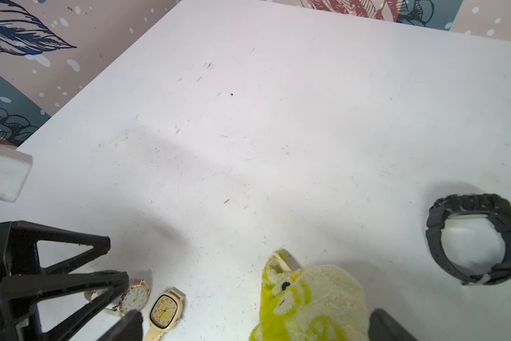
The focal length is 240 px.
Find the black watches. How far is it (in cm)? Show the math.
Position in the image: (474, 203)
Edges: (475, 194), (476, 283)
Apparent size = sqrt((476 - 475)^2 + (283 - 194)^2) = 89 px
Real size: about 7.7 cm
Depth = focal length * real size / apparent size = 240 * 7.7 / 89 = 20.8 cm
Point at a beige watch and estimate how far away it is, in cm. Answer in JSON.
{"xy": [166, 313], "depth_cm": 25.6}
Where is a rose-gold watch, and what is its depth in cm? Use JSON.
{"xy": [137, 296], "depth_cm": 26.4}
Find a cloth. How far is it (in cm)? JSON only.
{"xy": [314, 328], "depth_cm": 17.4}
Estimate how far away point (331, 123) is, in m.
0.34
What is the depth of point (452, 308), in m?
0.22
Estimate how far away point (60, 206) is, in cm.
36.2
